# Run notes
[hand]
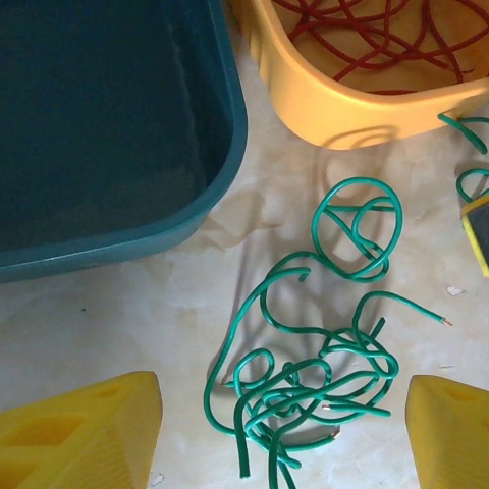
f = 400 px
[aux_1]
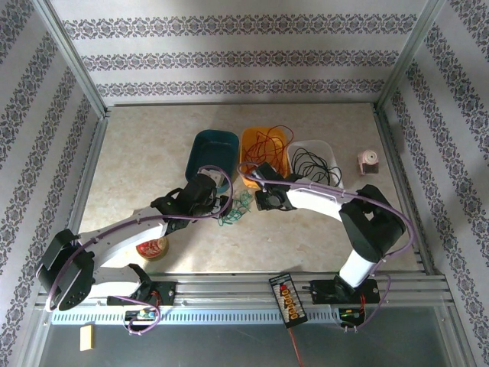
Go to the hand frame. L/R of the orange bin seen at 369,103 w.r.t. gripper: right
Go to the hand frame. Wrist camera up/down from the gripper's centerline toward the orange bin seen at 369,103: up
